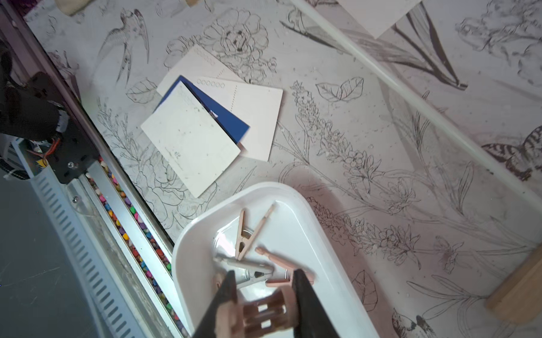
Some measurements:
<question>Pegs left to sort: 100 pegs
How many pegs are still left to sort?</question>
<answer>100 pegs</answer>
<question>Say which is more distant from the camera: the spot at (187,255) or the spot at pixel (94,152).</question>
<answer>spot at pixel (94,152)</answer>
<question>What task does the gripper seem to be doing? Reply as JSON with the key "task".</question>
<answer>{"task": "picking up or placing small items such as clothespins in a white plastic container"}</answer>
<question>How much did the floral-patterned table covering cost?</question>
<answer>Can't tell from the photo.</answer>
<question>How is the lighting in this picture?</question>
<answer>The lighting is rather dim and uneven, with some areas in shadow.</answer>
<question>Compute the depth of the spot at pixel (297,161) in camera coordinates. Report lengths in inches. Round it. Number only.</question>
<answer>11</answer>
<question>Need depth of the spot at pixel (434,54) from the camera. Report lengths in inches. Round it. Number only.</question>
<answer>11</answer>
